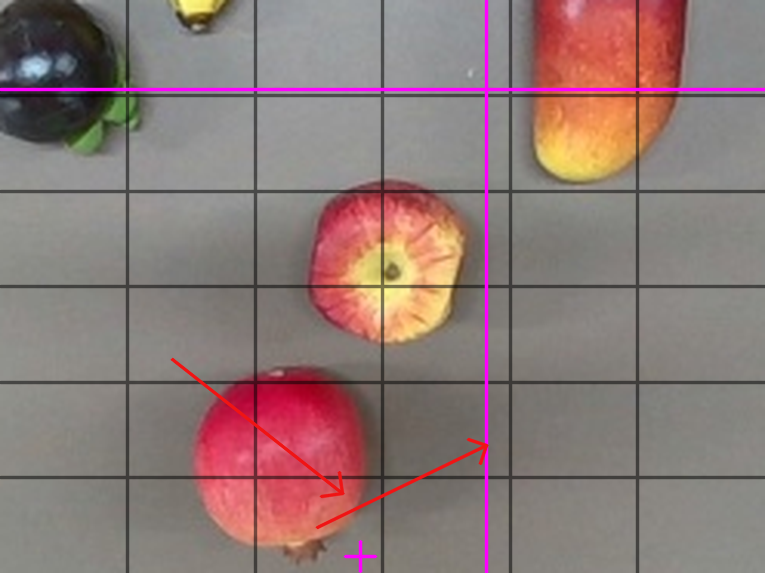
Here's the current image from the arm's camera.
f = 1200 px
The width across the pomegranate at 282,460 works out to 76 millimetres.
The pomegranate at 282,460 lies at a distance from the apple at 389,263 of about 98 millimetres.
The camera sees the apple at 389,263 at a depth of 496 millimetres.
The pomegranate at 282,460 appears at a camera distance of 511 millimetres.
